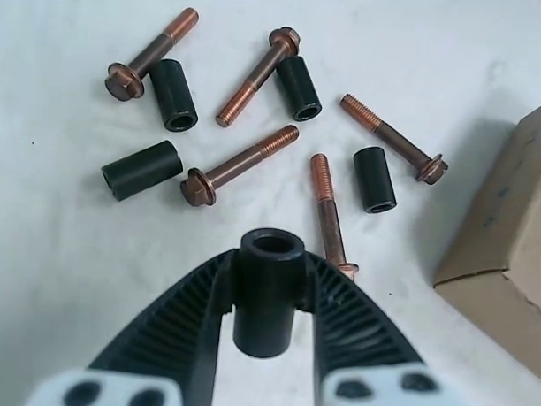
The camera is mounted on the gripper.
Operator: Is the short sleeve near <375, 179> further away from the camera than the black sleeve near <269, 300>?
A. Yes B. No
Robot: A. Yes
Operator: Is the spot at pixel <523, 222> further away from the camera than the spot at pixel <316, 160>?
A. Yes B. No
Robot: B. No
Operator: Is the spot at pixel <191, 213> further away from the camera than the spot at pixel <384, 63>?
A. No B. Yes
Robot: A. No
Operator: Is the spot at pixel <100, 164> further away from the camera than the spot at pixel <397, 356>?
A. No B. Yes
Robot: B. Yes
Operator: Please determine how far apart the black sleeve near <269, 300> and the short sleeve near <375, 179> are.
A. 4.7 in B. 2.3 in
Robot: A. 4.7 in
